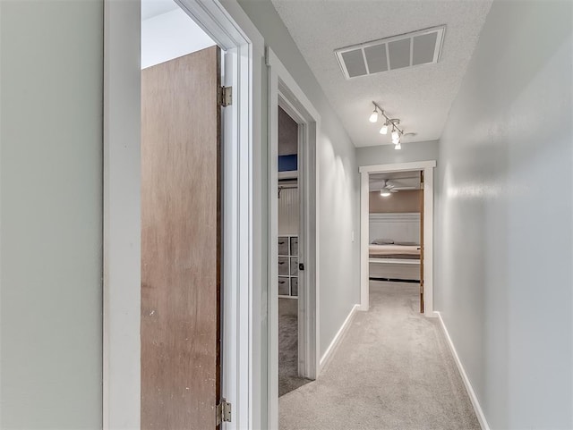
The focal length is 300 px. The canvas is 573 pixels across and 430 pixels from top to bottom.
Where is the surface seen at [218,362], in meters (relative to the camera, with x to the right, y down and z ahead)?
(-0.32, 0.69, 1.39)

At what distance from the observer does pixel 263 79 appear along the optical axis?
61.2 inches

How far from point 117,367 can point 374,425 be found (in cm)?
169

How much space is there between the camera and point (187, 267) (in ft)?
4.68

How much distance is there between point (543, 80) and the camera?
3.35 ft

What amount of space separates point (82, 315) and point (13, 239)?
8.8 inches

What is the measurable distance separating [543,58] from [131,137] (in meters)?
1.35

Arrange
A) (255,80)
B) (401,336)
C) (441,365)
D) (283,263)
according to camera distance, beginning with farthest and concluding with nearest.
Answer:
(283,263) > (401,336) > (441,365) > (255,80)

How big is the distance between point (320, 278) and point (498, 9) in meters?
2.04

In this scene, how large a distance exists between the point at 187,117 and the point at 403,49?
1567 millimetres

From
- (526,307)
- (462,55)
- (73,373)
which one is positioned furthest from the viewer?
(462,55)

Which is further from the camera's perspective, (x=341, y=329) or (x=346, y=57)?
(x=341, y=329)

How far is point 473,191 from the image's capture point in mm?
2066

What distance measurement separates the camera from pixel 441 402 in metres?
2.03

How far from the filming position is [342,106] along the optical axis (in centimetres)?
303

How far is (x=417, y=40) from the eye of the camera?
1947mm

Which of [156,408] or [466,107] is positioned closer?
[156,408]

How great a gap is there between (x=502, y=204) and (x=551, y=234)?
510 mm

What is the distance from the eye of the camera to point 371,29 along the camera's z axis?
1.84m

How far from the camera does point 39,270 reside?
61cm

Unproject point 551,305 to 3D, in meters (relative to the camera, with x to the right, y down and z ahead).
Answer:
(0.87, 0.30, 0.97)

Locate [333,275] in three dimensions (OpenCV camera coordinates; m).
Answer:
(0.48, 0.62, 3.03)

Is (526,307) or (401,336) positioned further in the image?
(401,336)
